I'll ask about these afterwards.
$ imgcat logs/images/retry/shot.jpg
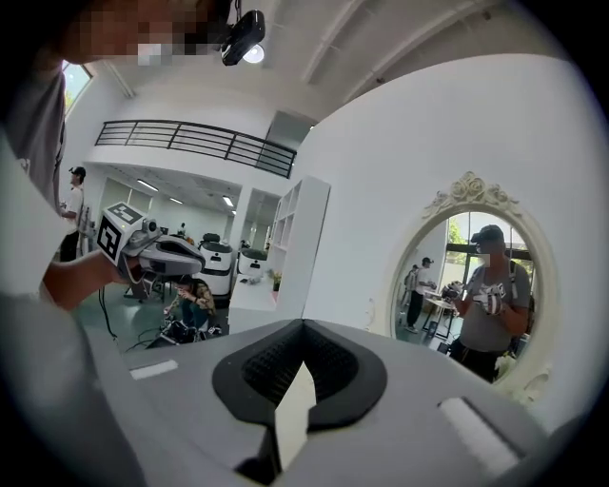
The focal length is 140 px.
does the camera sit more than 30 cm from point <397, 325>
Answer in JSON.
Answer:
{"answer": true}
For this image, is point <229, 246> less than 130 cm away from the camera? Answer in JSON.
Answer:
{"answer": false}
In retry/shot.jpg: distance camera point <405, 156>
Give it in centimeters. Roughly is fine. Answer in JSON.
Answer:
{"answer_cm": 51}
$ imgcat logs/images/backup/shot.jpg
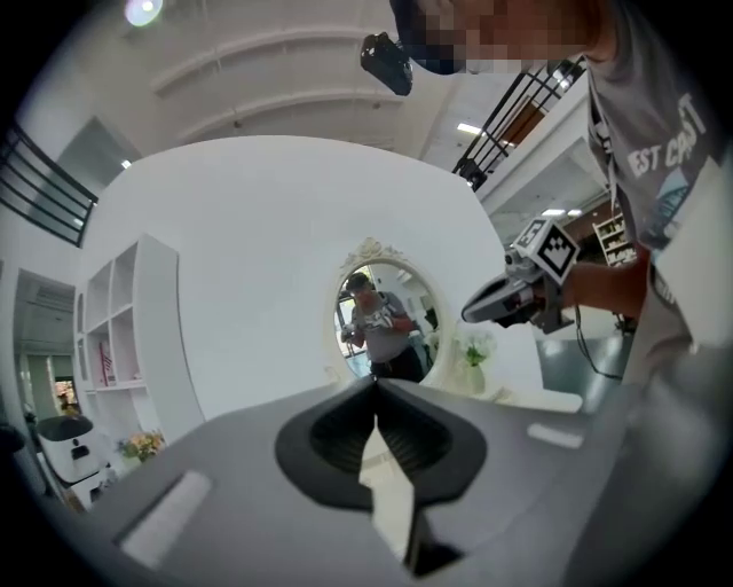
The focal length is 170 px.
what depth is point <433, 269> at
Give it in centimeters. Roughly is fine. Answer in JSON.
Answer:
{"answer_cm": 80}
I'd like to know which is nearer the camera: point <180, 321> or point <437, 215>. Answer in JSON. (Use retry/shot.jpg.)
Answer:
{"answer": "point <437, 215>"}
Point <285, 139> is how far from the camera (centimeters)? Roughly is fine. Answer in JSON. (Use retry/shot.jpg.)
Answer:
{"answer_cm": 387}
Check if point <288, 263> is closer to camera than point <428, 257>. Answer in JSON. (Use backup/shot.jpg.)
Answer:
{"answer": true}
